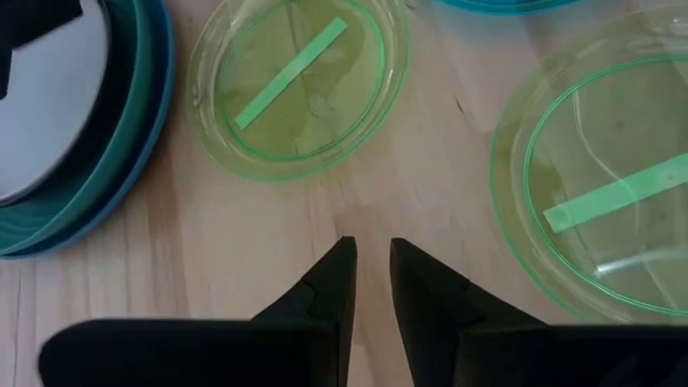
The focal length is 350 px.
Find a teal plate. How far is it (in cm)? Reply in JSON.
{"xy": [34, 219], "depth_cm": 24.4}
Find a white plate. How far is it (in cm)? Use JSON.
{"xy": [60, 62], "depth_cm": 28.7}
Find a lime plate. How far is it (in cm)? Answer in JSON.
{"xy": [299, 60], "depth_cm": 23.3}
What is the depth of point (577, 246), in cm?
16.3
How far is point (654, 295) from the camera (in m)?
0.150
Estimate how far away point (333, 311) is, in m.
0.062
